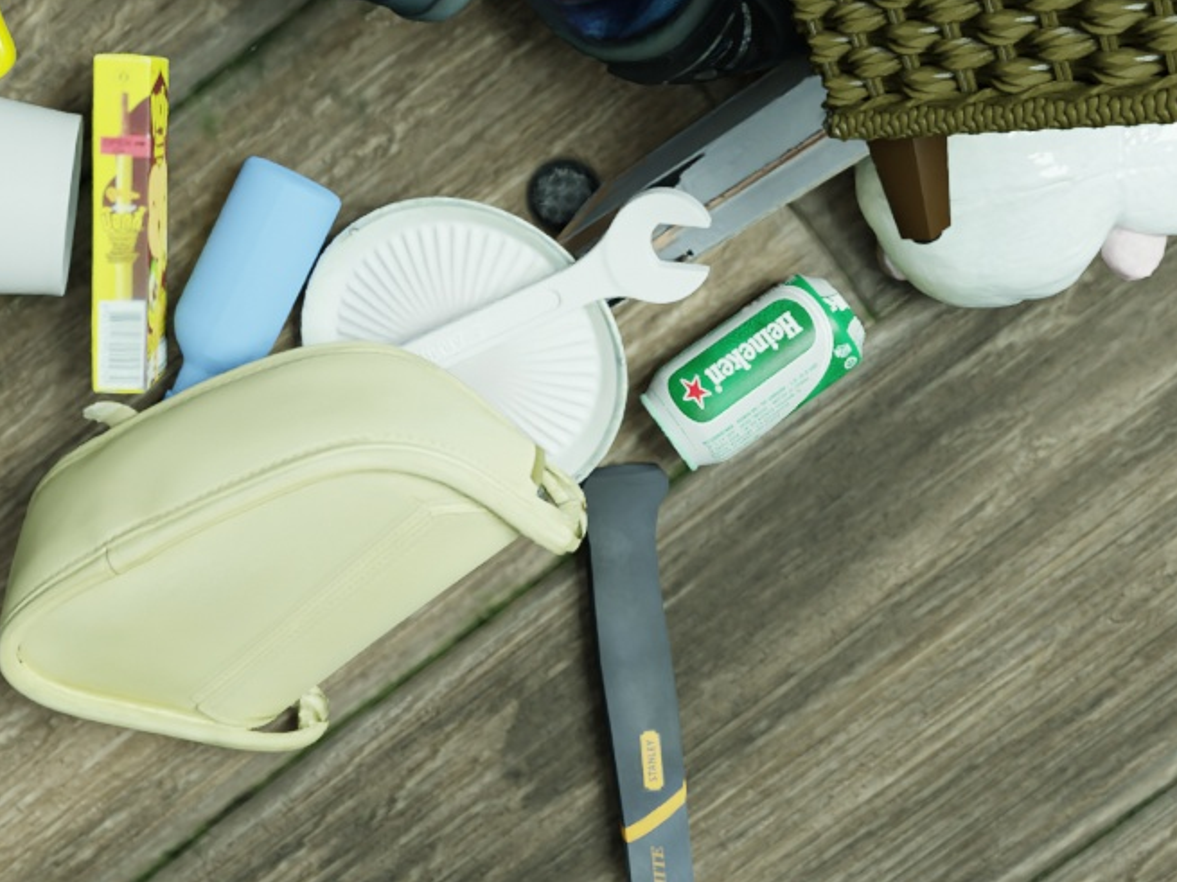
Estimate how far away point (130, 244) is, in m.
0.733
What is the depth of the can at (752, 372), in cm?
76.7
